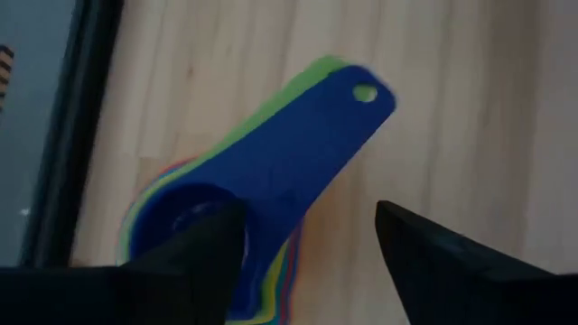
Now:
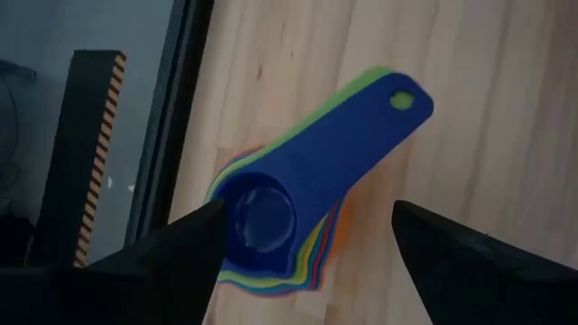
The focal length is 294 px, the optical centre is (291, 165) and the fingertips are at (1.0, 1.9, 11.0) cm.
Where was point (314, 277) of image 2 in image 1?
[283, 313]
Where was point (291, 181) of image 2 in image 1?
[247, 189]
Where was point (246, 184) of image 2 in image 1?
[185, 199]
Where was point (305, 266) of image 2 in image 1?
[273, 300]
